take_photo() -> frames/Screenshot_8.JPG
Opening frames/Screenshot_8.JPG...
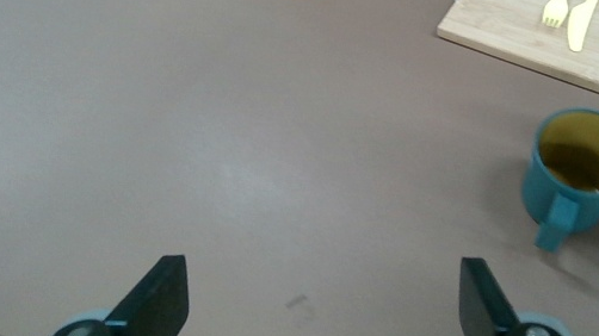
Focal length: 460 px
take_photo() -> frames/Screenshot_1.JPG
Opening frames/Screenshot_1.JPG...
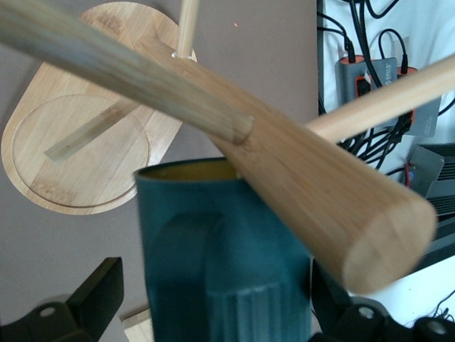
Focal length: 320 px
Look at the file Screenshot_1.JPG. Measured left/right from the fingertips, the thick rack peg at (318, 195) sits three centimetres right.
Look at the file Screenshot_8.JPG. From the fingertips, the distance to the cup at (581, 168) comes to thirty-seven centimetres.
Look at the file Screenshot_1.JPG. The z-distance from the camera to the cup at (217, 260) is eleven centimetres.
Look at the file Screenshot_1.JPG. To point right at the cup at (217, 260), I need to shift zero centimetres right and three centimetres up.
